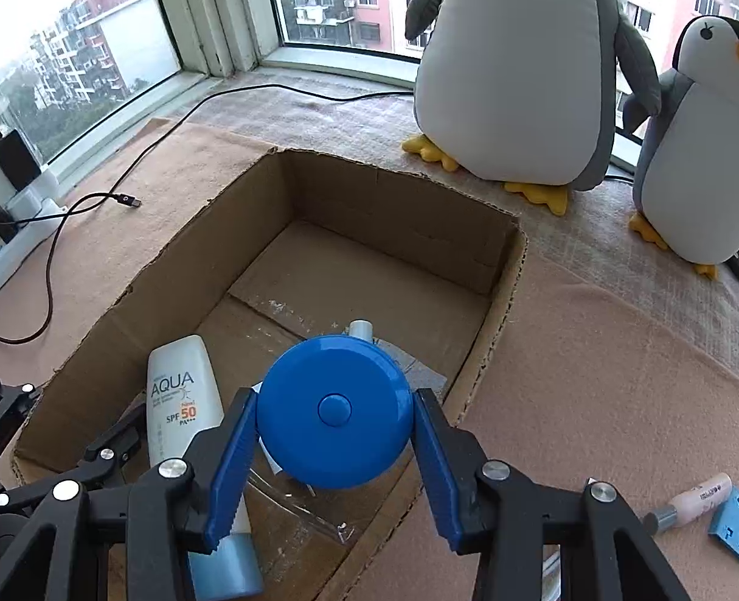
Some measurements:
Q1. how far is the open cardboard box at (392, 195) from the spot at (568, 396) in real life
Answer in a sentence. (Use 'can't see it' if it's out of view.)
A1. The spot at (568, 396) and the open cardboard box at (392, 195) sit about 15.6 cm from each other.

